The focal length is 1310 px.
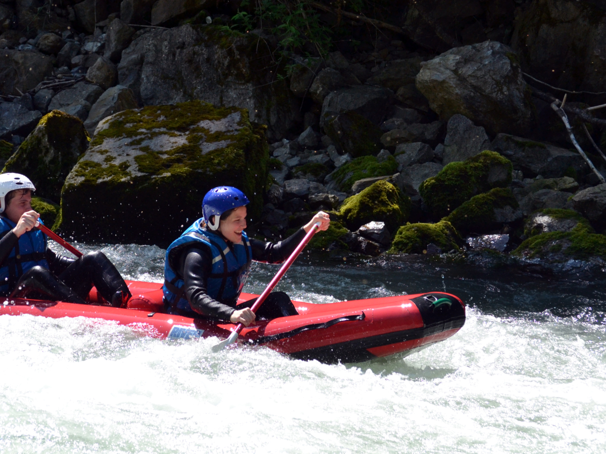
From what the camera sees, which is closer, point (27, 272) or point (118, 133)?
point (27, 272)

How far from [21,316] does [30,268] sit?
54cm

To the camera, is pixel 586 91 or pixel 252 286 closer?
pixel 252 286

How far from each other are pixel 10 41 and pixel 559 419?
76.3ft

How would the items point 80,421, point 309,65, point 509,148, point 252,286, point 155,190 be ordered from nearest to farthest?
point 80,421 < point 252,286 < point 155,190 < point 509,148 < point 309,65

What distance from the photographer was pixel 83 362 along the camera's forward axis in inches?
296

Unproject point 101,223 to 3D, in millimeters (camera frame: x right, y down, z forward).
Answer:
(-2489, -41, 16126)

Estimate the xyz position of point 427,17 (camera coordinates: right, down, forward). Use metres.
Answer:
(2.24, -3.75, 23.53)

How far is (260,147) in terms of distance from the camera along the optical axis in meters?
17.5

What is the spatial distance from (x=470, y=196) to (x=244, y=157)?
2.99 meters

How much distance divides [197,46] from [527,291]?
12967 mm

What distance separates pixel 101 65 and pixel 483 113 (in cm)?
856

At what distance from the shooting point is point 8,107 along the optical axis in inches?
964

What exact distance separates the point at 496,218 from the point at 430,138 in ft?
14.7

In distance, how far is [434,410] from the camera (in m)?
6.62

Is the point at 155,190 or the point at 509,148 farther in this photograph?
the point at 509,148

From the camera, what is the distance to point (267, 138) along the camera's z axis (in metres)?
22.6

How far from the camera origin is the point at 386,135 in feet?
68.2

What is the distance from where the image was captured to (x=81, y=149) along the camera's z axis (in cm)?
1938

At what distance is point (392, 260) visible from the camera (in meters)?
14.8

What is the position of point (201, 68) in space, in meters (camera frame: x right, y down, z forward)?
(-1.87, -2.91, 24.09)

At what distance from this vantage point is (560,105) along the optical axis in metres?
20.1

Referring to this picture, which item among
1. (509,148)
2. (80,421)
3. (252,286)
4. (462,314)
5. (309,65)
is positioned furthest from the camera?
(309,65)
